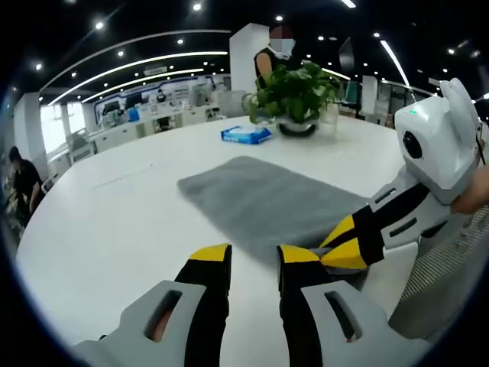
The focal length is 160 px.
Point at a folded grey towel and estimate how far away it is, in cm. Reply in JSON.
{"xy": [263, 201], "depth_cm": 26.4}
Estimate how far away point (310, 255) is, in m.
0.089
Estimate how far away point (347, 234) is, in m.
0.136
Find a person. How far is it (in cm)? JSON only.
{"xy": [276, 53], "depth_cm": 121.8}
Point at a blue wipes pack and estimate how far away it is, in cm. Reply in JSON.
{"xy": [246, 134], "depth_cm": 53.9}
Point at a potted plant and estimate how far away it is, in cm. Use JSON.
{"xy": [294, 92], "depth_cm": 49.2}
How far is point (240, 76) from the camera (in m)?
3.287
